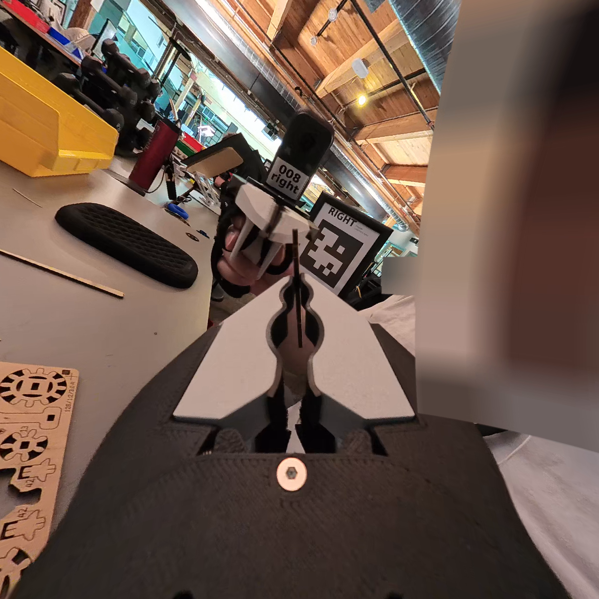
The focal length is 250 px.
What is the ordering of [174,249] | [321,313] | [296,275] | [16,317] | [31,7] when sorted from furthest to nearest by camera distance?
[31,7] → [174,249] → [16,317] → [296,275] → [321,313]

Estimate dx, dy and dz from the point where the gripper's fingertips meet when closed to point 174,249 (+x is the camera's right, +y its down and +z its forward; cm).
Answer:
(-21.9, -7.4, 28.9)

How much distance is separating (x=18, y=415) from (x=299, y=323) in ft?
0.55

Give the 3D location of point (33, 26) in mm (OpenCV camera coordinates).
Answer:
(-2809, -2892, 2658)

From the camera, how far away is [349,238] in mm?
710

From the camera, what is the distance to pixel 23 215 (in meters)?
0.28

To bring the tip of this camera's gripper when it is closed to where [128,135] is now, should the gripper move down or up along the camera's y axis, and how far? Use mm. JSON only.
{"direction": "up", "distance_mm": 635}

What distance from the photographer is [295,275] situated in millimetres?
132

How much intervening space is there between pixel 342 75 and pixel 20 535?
5.41 metres

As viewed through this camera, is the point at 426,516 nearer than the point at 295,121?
Yes

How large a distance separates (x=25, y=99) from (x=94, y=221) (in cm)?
15.9

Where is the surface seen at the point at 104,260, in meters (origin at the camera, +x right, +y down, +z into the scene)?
(-0.243, -0.048, 0.314)

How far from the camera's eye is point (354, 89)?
4680 millimetres

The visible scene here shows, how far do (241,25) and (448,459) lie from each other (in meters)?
6.60

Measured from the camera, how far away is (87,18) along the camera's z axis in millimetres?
4114

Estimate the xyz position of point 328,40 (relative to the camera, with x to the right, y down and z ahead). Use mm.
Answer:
(474, -4253, 4125)

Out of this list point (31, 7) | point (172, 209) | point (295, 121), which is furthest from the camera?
point (31, 7)

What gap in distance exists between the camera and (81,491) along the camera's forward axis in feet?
0.17

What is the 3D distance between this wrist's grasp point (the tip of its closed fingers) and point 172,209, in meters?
0.79

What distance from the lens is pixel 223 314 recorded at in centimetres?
84.2

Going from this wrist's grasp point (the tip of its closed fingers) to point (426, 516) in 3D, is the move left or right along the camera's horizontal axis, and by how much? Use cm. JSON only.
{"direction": "right", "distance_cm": 2.3}

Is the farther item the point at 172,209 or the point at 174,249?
the point at 172,209

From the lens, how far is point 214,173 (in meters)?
1.38

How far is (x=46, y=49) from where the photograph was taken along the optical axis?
2.91m

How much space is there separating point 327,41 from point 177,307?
18.974ft

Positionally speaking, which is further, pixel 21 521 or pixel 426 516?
pixel 21 521

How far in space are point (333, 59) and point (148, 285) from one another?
5960 millimetres
